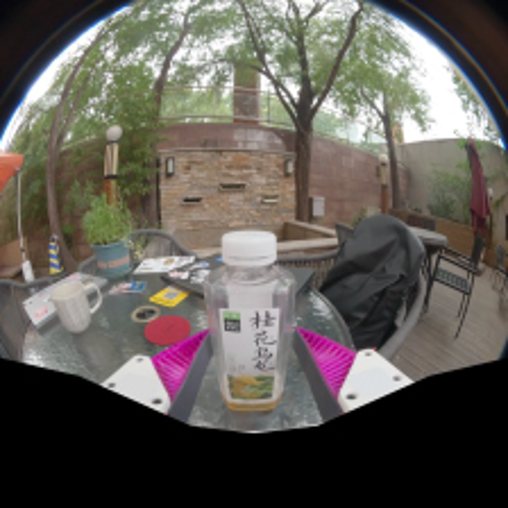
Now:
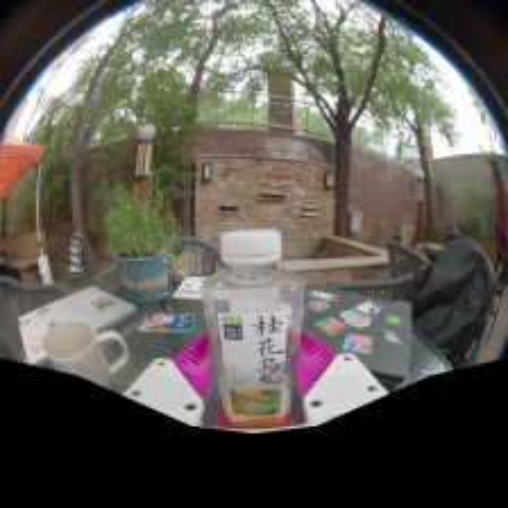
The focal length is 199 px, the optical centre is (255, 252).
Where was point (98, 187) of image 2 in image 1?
[71, 189]
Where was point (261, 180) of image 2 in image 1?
[223, 171]
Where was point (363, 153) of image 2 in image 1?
[326, 139]
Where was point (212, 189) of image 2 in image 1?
[175, 182]
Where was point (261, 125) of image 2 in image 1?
[225, 117]
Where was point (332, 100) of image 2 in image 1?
[295, 90]
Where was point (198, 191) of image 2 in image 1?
[163, 185]
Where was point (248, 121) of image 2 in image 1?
[211, 114]
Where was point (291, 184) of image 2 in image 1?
[251, 173]
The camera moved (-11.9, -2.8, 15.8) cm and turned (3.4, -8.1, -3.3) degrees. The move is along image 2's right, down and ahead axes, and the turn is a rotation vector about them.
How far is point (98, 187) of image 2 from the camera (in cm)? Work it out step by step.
Match in image 1: (71, 189)
Lens distortion: too large to triangulate
Depth ~ 205.3 cm
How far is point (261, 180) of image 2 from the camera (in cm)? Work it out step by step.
Match in image 1: (223, 171)
Lens distortion: too large to triangulate
Depth ~ 299.1 cm
